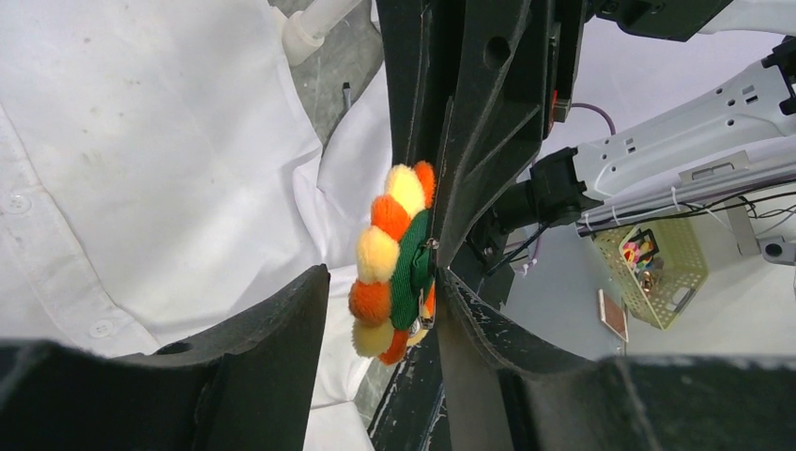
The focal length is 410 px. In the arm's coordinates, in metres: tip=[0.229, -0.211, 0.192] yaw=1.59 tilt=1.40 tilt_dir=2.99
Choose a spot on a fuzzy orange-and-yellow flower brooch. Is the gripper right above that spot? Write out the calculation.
Fuzzy orange-and-yellow flower brooch: at (390, 295)
Going straight down, the gripper lands at: (380, 275)
Gap right in the picture: about -0.013 m (measured in the arm's xy plane; from this camera angle, the point appears right of the landing spot)
Gap up in the picture: about -0.014 m
Picture right, in the arm's axes = (cos(yaw), sin(yaw)) = (cos(1.59), sin(1.59)) = (-0.019, 1.000)
Picture up, in the arm's axes = (-sin(yaw), cos(yaw)) = (-1.000, -0.019)
Move = gap right * picture right + gap up * picture up = -0.013 * (-0.019, 1.000) + (-0.014) * (-1.000, -0.019) = (0.014, -0.013) m
Target = tip + move = (0.229, -0.211) + (0.014, -0.013) = (0.243, -0.224) m
Length of the move = sqrt(0.014^2 + (-0.013)^2) = 0.019 m
Lined up (within 0.02 m)? 0.019 < 0.02, so yes
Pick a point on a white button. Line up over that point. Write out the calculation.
White button: at (100, 329)
Going straight down, the gripper lands at: (380, 275)
Gap right in the picture: about -0.056 m
Gap up in the picture: about -0.005 m
Picture right, in the arm's axes = (cos(yaw), sin(yaw)) = (cos(1.59), sin(1.59)) = (-0.019, 1.000)
Picture up, in the arm's axes = (-sin(yaw), cos(yaw)) = (-1.000, -0.019)
Move = gap right * picture right + gap up * picture up = -0.056 * (-0.019, 1.000) + (-0.005) * (-1.000, -0.019) = (0.006, -0.056) m
Target = tip + move = (0.229, -0.211) + (0.006, -0.056) = (0.235, -0.267) m
Length of the move = sqrt(0.006^2 + (-0.056)^2) = 0.056 m
Lined up already (within 0.02 m)? 0.056 >= 0.02, so no
